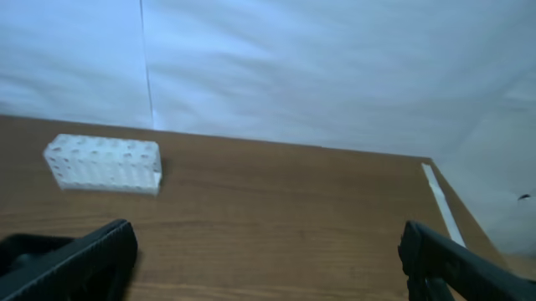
**How wide is the rack at (104, 164), so I know how far to open the claw in cm? No need to be exact. Reply in plain English.**
Something like 10 cm.

**Find the distance between the rack at (104, 164) and the camera. (Unit: cm) No need to be exact. Reply in plain English.**
49 cm or so.

